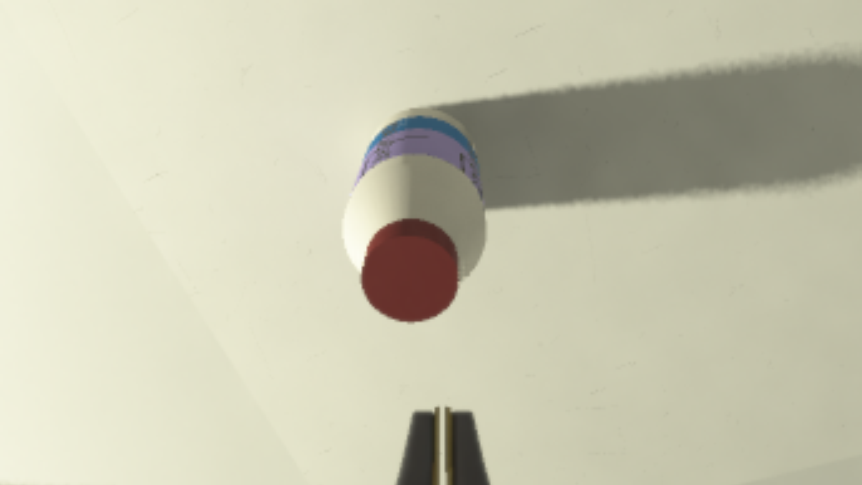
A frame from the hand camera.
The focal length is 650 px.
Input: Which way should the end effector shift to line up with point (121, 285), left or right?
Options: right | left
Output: left
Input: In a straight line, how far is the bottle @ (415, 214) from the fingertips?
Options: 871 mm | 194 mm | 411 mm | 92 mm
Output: 92 mm
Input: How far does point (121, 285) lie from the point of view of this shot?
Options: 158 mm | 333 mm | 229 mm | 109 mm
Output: 333 mm
